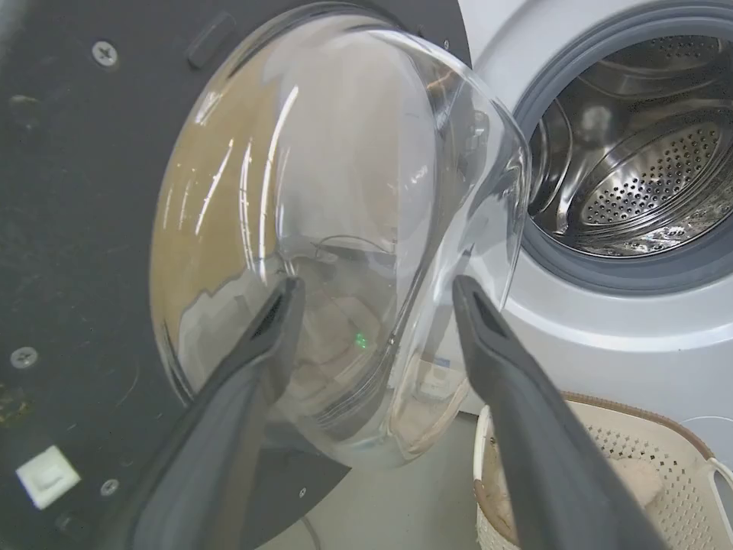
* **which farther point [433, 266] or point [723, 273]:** point [723, 273]
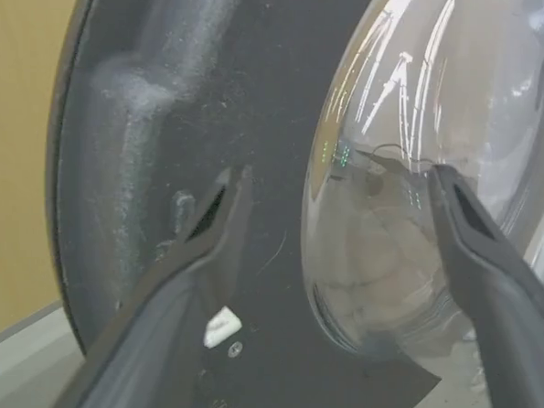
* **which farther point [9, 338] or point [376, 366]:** point [9, 338]
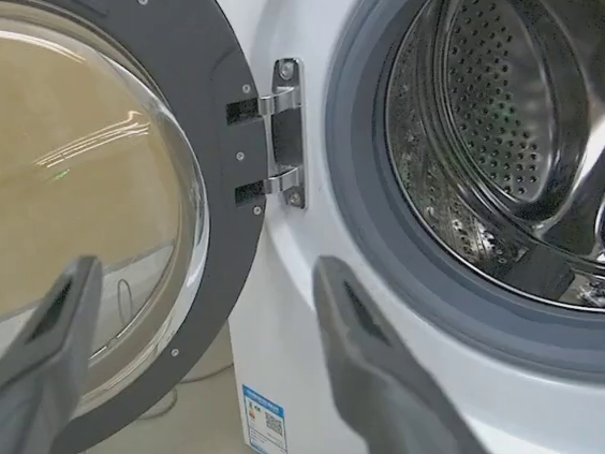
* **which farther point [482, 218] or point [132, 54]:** point [482, 218]
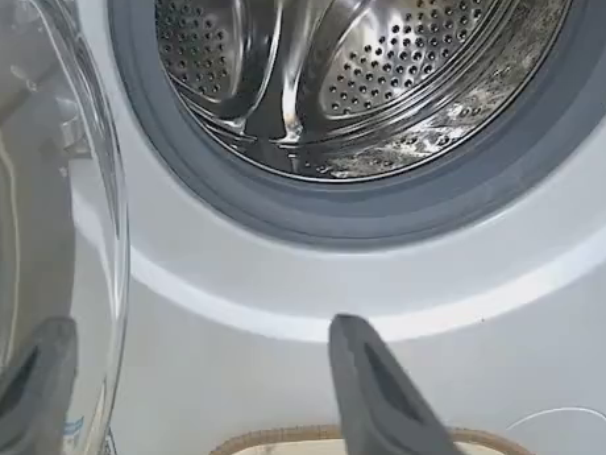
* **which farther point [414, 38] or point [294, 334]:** point [414, 38]
